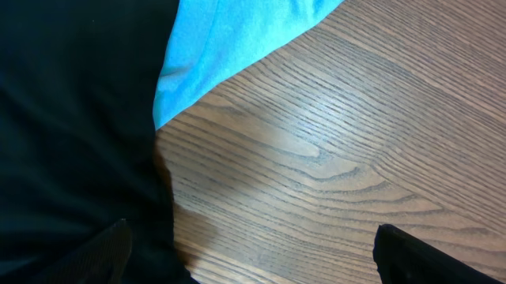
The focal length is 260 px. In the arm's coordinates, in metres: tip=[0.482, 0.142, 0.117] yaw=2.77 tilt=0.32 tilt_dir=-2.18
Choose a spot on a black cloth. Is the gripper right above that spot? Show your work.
Black cloth: pixel (83, 46)
Spot straight below the gripper: (241, 161)
Gap right in the picture ≈ -0.111 m
Gap up in the picture ≈ 0.087 m
Picture right, in the arm's axes = (cos(yaw), sin(yaw)) = (cos(2.77), sin(2.77)) = (-0.932, 0.363)
Picture up, in the arm's axes = (-sin(yaw), cos(yaw)) = (-0.363, -0.932)
Move = gap right × picture right + gap up × picture up = -0.111 × (-0.932, 0.363) + 0.087 × (-0.363, -0.932) = (0.072, -0.121) m
Target = tip + move = (0.482, 0.142) + (0.072, -0.121) = (0.554, 0.021) m
Distance to move = √(0.072² + (-0.121)²) = 0.141 m
Lined up (within 0.02 m)? 0.141 ≥ 0.02, so no
